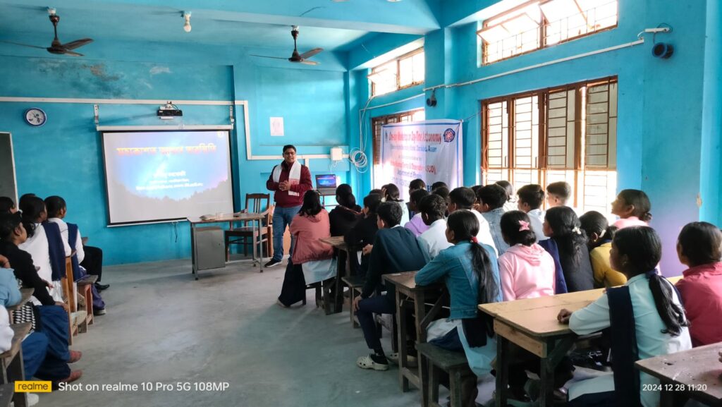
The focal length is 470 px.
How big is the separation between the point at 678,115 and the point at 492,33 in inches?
95.4

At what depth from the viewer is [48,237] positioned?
3381 mm

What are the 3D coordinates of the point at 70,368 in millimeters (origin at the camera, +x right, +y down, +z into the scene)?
(-1942, 1104, 3156)

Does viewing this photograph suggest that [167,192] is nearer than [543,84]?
No

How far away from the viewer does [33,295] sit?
114 inches

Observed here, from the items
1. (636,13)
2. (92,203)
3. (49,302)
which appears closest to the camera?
(49,302)

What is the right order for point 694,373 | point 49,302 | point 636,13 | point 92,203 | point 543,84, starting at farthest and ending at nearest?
point 92,203, point 543,84, point 636,13, point 49,302, point 694,373

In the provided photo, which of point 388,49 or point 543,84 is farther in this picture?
point 388,49

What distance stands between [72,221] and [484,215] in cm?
564

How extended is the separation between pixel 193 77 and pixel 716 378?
7.02 m

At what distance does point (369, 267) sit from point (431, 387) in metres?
0.82

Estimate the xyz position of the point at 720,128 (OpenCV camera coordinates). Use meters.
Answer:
(2.34, -0.49, 3.06)

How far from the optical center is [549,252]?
8.03 feet

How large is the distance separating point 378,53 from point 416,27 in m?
1.49

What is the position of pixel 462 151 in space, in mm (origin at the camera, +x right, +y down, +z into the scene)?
(1177, -607, 5488)

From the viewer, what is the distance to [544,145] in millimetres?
4527

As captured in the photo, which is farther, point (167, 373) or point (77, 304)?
point (77, 304)

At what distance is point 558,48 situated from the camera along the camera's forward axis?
168 inches

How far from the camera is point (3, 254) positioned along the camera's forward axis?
268 centimetres

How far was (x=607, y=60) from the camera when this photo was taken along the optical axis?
12.4ft

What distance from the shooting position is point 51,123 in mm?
6305

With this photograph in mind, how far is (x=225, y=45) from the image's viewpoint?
7047mm

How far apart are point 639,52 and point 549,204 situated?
4.41 feet
